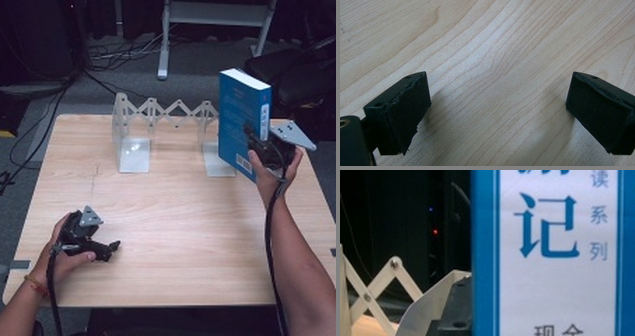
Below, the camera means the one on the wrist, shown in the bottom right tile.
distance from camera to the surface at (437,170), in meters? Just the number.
1.508
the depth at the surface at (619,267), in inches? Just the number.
2.4
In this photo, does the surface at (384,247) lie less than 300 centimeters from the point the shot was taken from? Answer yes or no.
Yes.
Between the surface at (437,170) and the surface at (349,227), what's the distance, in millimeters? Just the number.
485
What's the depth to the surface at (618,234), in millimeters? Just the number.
60
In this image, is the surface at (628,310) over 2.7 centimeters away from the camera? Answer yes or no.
Yes.
